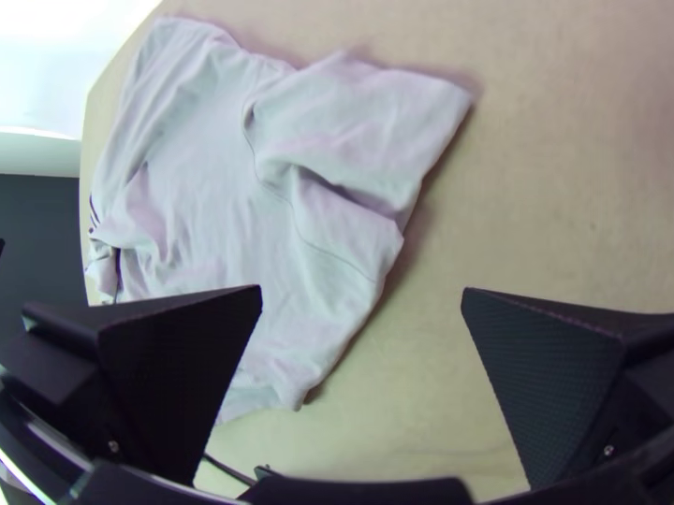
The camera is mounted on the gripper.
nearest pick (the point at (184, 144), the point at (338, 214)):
The point at (338, 214)
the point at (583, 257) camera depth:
0.15 meters
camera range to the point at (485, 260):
0.18 meters
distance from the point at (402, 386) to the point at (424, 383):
0.02 meters
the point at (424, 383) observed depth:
0.21 meters
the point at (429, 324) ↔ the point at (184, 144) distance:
0.30 meters
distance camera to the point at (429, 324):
0.21 meters
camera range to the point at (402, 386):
0.22 meters
